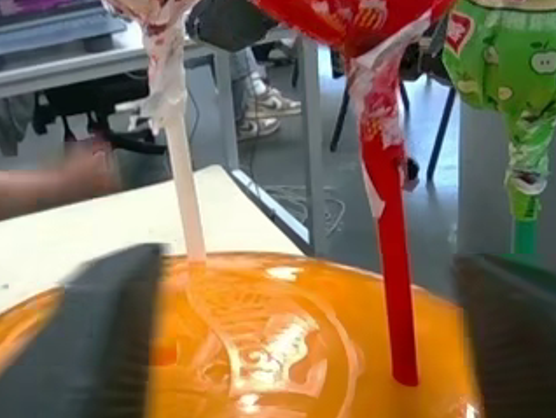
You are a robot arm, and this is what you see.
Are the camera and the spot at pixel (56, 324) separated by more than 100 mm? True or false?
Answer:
False.
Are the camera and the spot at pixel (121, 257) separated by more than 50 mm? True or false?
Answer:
True.
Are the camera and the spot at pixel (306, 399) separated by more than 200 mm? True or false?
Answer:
False.
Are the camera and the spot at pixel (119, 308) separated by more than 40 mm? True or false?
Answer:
True.
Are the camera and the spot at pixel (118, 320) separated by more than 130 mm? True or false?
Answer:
False.
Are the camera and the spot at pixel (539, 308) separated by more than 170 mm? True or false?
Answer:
False.
